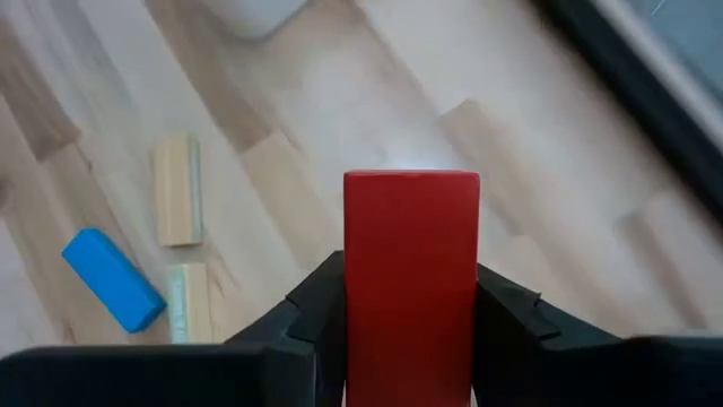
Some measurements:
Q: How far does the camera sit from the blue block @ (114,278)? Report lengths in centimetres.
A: 24.4cm
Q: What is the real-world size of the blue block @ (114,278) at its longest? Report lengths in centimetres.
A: 8.1cm
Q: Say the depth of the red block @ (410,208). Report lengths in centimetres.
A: 8.1cm
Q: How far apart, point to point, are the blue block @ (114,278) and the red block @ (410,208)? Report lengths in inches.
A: 9.7in
